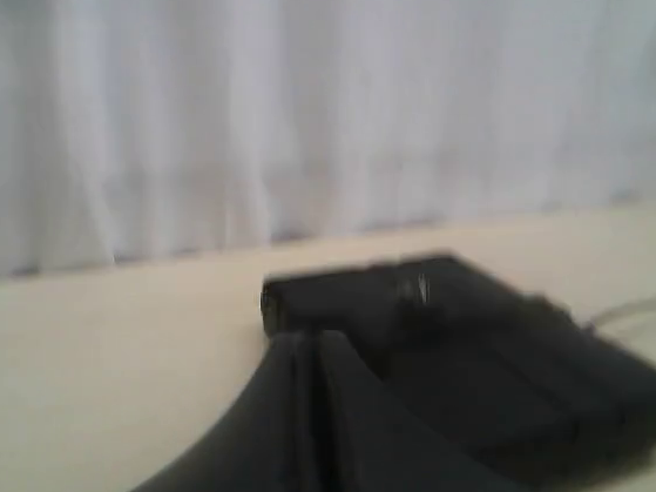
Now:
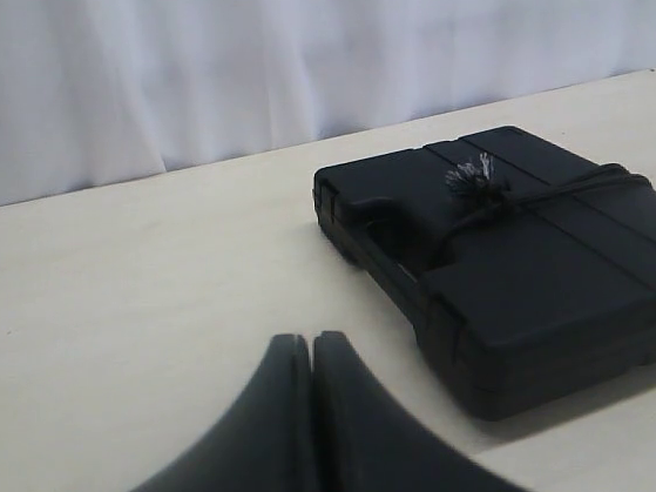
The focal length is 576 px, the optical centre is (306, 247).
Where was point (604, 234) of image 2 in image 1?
[528, 361]
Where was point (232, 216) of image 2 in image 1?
[178, 315]
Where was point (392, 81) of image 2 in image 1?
[342, 199]
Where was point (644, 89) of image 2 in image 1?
[568, 227]
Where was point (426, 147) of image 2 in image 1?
[370, 268]
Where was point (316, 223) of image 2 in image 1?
[260, 325]
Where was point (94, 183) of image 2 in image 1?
[39, 271]
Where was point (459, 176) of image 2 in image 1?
[399, 296]
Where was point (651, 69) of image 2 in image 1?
[576, 209]
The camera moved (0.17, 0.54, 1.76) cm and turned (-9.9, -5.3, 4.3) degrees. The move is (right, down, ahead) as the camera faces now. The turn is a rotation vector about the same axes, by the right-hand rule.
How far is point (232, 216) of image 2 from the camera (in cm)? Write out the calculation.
Same point in image 1: (178, 315)
Lens distortion: small
Without the rotation = (178, 315) rotated by (9.9, 5.3, -4.3) degrees = (235, 222)
Shift in y = 222 - 216 = 6 px, too small to triangulate
Depth ≈ 56.4 cm
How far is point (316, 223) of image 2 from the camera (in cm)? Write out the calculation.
Same point in image 1: (260, 325)
Lens distortion: small
Without the rotation = (260, 325) rotated by (9.9, 5.3, -4.3) degrees = (316, 226)
Shift in y = 226 - 223 = 3 px, too small to triangulate
Depth ≈ 53.7 cm
